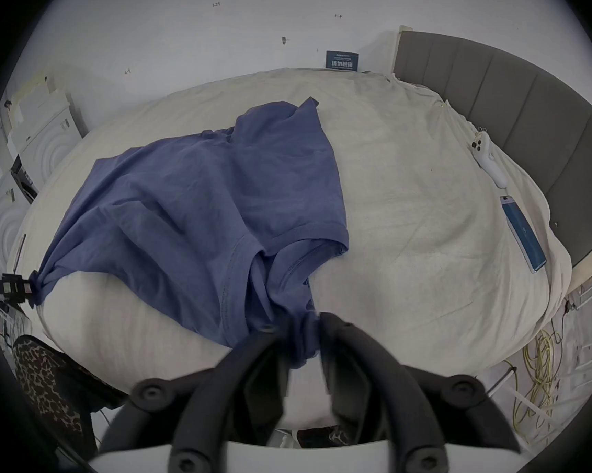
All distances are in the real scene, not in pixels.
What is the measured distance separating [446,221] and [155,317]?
1.180 feet

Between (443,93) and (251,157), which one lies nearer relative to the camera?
(251,157)

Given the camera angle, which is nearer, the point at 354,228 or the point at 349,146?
the point at 354,228

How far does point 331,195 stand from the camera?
21.6cm

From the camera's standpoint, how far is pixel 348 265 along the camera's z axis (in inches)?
7.18

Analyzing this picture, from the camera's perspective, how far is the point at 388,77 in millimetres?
597

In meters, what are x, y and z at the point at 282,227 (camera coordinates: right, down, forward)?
(-0.014, -0.008, 0.191)

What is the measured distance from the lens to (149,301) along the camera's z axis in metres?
0.159

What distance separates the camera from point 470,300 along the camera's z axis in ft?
0.479

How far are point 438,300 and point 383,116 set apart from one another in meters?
0.383

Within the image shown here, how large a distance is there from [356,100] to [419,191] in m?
0.323

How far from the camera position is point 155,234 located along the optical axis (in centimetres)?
17.5

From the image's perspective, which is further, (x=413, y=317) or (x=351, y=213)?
(x=351, y=213)

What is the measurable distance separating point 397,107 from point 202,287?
542mm

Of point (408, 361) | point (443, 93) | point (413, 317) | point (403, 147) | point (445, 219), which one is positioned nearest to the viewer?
point (408, 361)

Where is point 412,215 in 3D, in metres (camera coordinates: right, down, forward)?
(0.142, -0.025, 0.210)

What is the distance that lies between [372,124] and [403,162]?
0.392ft

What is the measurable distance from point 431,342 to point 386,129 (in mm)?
358

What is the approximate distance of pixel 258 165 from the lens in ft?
0.824

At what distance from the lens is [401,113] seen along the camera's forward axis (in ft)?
1.160

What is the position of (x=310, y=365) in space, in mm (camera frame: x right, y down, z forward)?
(11, 107, 139)

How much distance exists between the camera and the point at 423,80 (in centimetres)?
48.6

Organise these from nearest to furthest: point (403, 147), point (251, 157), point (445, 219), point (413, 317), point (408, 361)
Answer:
point (408, 361), point (413, 317), point (445, 219), point (251, 157), point (403, 147)
